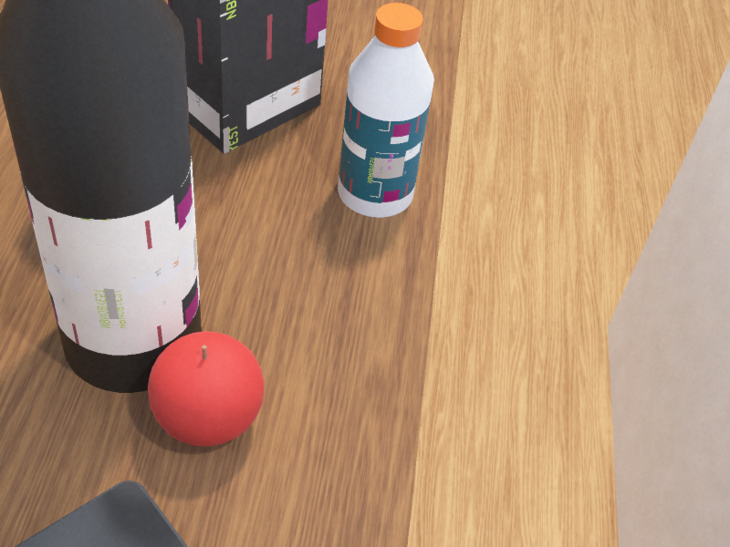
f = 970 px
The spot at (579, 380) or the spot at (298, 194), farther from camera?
The spot at (579, 380)

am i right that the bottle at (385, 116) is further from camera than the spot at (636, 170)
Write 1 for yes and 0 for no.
0

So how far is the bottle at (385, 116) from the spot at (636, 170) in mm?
1283 millimetres

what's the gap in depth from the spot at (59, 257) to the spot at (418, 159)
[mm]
185 millimetres

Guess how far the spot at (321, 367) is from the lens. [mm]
629 millimetres

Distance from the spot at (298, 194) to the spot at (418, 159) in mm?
95 millimetres

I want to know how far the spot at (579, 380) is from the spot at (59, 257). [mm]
1112 millimetres

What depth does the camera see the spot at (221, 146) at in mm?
747 millimetres

